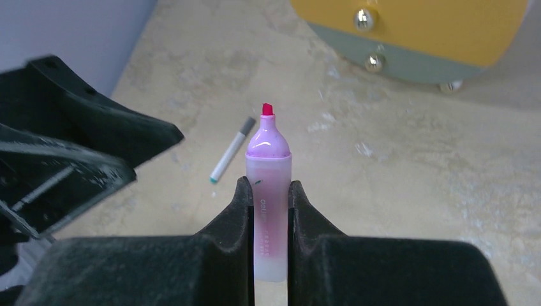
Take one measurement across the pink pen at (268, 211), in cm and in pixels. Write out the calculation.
Real size ≈ 9.0 cm
Opposite edges: (268, 104), (268, 280)
Size in pixels = 280 − 104 = 176 px
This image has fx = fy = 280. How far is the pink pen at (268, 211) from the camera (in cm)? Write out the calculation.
Depth = focal length × real size / size in pixels = 280 × 9.0 / 176 = 14.3 cm
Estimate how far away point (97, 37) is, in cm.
64.5
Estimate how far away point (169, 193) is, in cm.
48.8
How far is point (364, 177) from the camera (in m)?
0.350
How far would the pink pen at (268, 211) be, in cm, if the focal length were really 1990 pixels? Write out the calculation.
Depth = focal length × real size / size in pixels = 1990 × 9.0 / 176 = 101.8 cm
